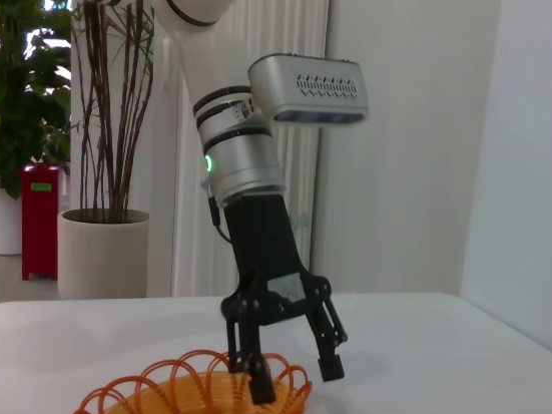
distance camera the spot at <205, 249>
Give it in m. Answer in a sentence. The depth is 1.8 metres.
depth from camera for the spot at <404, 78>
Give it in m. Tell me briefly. Roughly 1.3 metres.
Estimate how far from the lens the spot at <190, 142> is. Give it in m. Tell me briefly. Depth: 1.7 metres.
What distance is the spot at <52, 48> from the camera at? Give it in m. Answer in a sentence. I'd estimate 3.1 metres.
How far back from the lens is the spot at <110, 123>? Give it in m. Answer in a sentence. Its depth is about 2.4 metres.
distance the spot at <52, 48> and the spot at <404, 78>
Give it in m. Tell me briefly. Around 2.4 metres, point to point.
